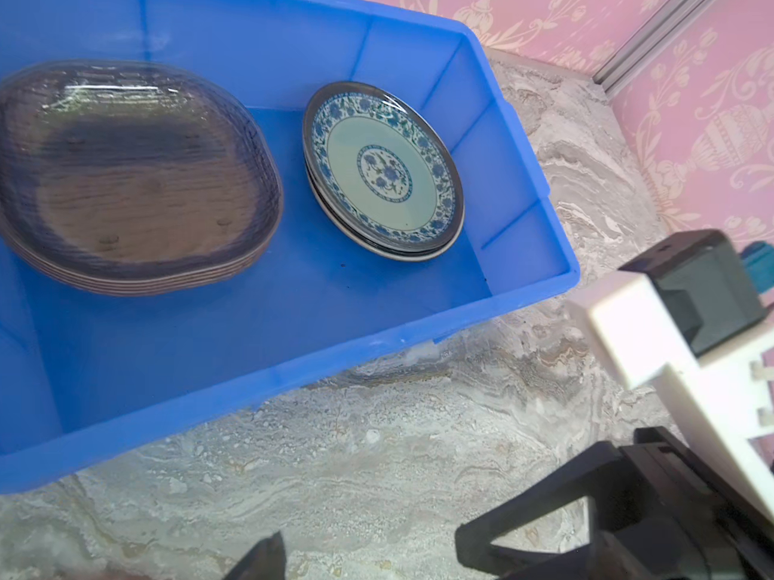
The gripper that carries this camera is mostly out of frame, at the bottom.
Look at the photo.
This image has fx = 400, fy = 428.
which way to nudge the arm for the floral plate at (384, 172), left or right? left
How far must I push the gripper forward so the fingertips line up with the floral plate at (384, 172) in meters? 0.309
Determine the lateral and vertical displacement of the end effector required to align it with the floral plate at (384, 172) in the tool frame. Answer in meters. left by 0.042; up by 0.042
